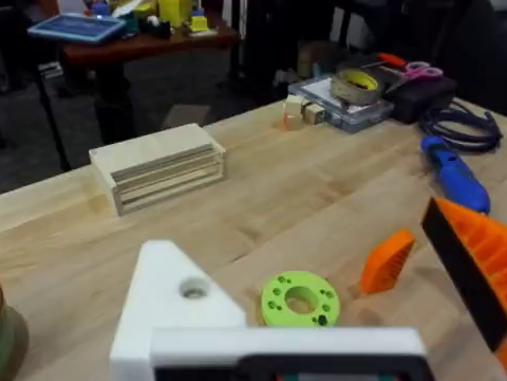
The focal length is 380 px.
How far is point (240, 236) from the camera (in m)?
0.535
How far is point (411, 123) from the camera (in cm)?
80.7
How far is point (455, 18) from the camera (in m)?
1.407
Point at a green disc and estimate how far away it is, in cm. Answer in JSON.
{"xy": [299, 286], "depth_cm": 45.0}
